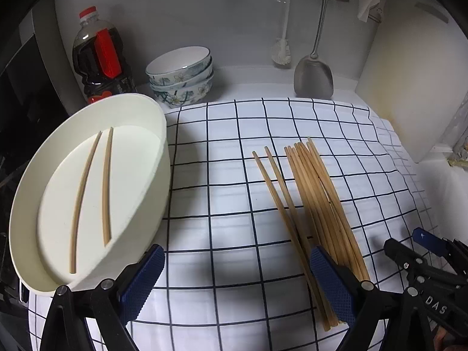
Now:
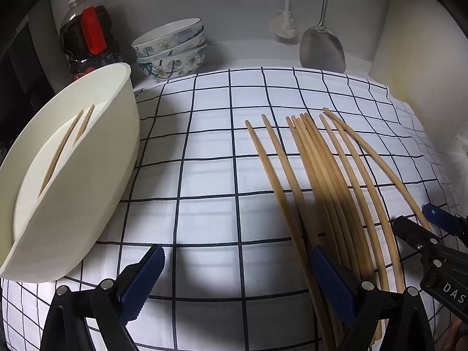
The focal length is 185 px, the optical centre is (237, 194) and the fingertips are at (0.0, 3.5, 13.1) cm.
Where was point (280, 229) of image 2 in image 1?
[283, 235]
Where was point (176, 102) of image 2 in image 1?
[193, 131]
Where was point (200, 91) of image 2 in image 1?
[212, 122]
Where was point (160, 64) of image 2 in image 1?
[175, 94]
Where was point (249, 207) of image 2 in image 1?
[261, 220]
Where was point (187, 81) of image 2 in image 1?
[199, 110]
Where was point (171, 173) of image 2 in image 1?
[200, 196]
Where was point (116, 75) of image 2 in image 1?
[142, 106]
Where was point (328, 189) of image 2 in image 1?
[314, 205]
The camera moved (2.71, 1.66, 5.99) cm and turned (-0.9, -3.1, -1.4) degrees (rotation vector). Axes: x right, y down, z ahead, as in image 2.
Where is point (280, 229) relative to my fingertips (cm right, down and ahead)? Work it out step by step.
Match in image 1: (283, 235)
Lens distortion: too large to triangulate
Estimated depth: about 13.1 cm
Right of the camera = (x - centre x) * depth / focal length = (280 - 237) * 13.1 / 185 = 3.0 cm
Down from the camera = (y - centre y) * depth / focal length = (229 - 194) * 13.1 / 185 = 2.5 cm
From the fingertips = (right, down, depth) - fingertips = (3.0, 2.5, 13.1) - (0.0, 3.5, 13.1) = (3.0, -1.0, 0.0) cm
Between the fingers? maybe
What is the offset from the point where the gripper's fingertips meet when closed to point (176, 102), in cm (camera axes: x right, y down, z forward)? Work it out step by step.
Match in image 1: (193, 131)
Lens distortion: too large to triangulate
Estimated depth: about 20.7 cm
Right of the camera: about -7.8 cm
Down from the camera: about -11.8 cm
From the fingertips = (right, down, depth) - fingertips = (-7.8, -11.8, 20.7) - (0.0, 3.5, 13.1) = (-7.8, -15.3, 7.6) cm
Between the fingers? no
